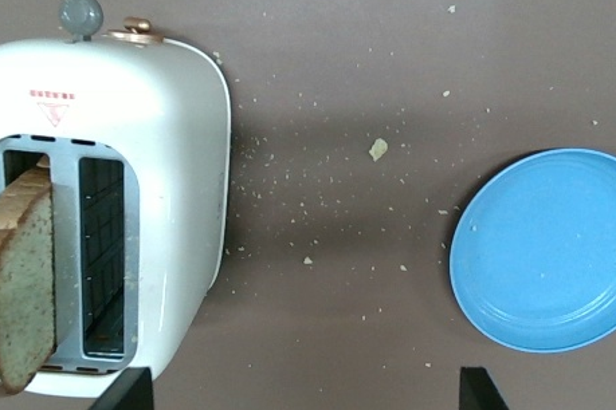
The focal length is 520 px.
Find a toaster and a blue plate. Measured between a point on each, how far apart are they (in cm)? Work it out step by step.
Toaster: at (124, 109), depth ≈ 28.1 cm
Blue plate: at (561, 241), depth ≈ 48.2 cm
Gap in the image plane ≈ 33.7 cm
Depth gap = 48.2 - 28.1 = 20.1 cm
Distance = √(gap in the image plane² + depth gap²) = √(33.7² + 20.1²) = 39.2 cm
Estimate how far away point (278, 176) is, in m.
0.46
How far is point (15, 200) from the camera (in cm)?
27.5
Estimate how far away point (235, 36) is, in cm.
42.8
